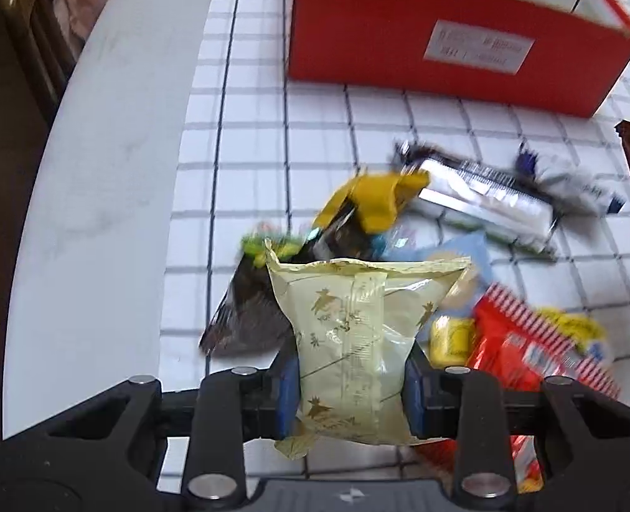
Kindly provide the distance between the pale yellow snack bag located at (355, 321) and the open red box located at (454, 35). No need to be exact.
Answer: I get 26 cm.
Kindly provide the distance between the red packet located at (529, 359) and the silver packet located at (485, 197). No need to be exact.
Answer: I get 12 cm.
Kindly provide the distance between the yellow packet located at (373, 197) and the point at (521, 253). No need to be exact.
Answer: I get 11 cm.
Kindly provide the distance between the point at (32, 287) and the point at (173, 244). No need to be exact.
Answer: I get 10 cm.
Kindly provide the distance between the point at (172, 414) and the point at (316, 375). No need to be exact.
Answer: I get 5 cm.
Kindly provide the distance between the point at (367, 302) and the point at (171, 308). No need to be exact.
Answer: I get 15 cm.
